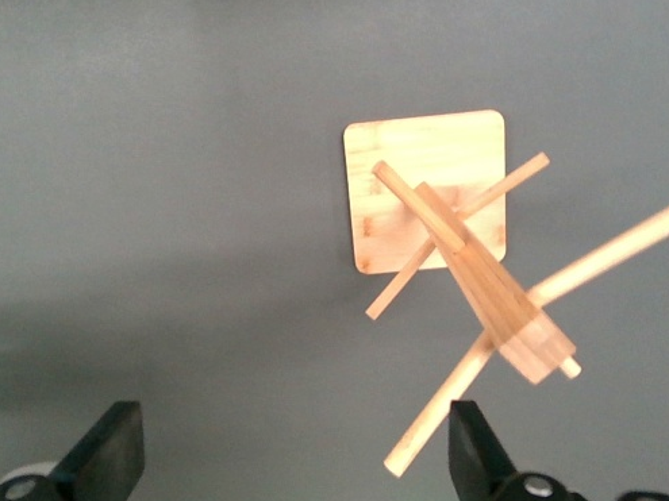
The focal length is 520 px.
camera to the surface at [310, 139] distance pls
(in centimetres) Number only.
53.7
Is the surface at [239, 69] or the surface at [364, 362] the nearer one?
surface at [239, 69]
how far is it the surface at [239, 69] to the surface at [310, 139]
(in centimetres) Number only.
9.9
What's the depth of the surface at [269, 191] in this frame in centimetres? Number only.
55.3
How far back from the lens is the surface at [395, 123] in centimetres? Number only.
52.5
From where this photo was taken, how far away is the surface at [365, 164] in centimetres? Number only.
53.6
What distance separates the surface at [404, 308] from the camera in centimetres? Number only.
59.0
